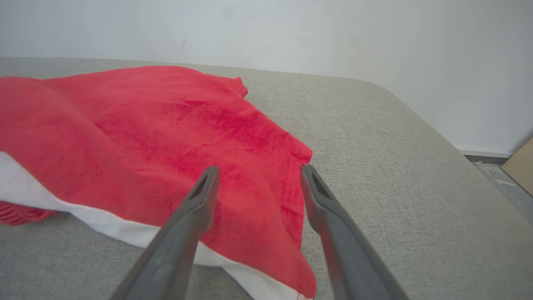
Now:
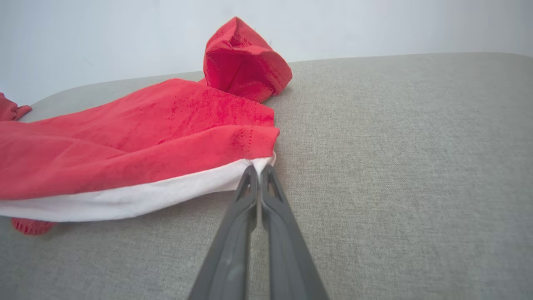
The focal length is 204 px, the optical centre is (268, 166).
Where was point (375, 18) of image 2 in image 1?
[277, 37]
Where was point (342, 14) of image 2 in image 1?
[250, 29]
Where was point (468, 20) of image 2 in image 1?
[348, 52]
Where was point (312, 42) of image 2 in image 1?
[224, 48]
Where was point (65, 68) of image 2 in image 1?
out of view
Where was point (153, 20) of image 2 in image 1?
out of view
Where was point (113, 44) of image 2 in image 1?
out of view
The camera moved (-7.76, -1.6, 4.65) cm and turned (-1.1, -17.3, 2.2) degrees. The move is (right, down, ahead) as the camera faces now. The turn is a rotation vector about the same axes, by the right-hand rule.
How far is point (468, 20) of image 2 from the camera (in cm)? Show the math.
In image 1: (348, 52)
Lens distortion: too large to triangulate
Estimated depth: about 42.4 cm
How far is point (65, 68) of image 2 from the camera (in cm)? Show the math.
In image 1: out of view, so can't triangulate
Estimated depth: about 65.1 cm
